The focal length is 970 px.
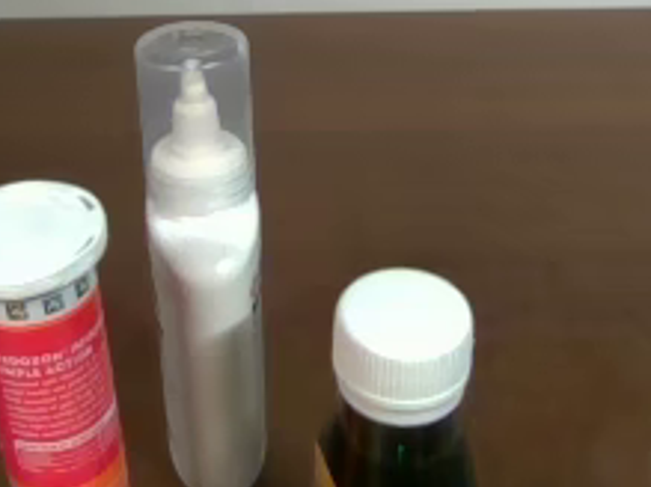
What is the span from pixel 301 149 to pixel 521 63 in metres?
0.16

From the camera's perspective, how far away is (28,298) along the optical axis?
0.18 metres

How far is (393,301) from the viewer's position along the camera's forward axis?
0.691ft

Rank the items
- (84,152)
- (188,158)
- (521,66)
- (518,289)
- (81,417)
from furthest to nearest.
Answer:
(521,66) > (84,152) > (518,289) > (188,158) > (81,417)

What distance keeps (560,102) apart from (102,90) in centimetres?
25.1

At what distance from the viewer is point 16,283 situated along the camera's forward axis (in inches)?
6.97

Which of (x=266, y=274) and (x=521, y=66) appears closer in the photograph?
(x=266, y=274)

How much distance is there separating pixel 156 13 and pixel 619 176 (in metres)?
0.32

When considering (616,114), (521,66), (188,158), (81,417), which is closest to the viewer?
(81,417)

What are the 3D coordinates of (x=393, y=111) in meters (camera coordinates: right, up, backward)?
(0.036, 0.071, -0.512)

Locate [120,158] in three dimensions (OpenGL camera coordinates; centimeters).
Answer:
(-10.2, 4.2, -47.2)

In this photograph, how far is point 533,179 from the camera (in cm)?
45.7

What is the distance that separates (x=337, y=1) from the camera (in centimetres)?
61.1

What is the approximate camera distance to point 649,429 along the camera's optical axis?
33.4 centimetres

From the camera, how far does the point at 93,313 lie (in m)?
0.19

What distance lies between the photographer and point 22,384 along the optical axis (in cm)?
19.0

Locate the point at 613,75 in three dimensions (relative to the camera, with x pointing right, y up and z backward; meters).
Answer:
(0.162, 0.095, -0.544)

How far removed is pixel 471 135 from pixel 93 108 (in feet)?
0.66

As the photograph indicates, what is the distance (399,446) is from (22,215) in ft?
0.30

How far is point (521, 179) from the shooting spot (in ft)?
1.50

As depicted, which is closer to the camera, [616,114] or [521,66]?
[616,114]

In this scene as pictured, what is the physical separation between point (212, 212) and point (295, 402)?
10.8cm

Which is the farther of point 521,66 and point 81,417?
point 521,66
